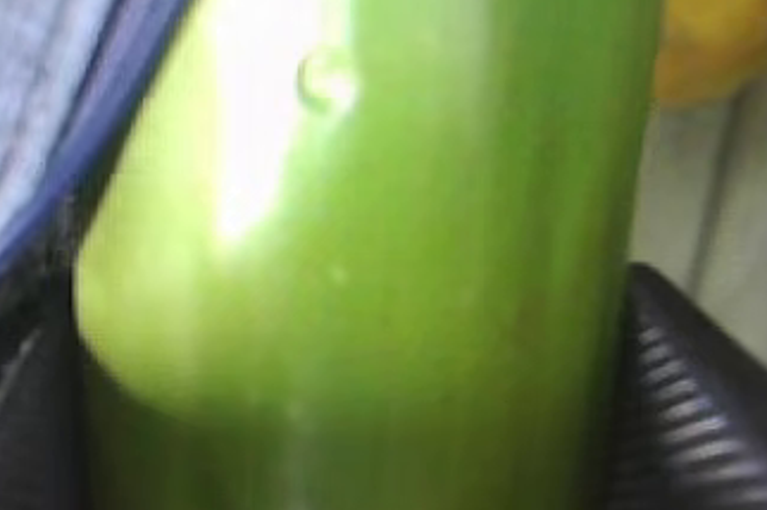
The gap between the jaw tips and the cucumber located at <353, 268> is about 3.9 cm.
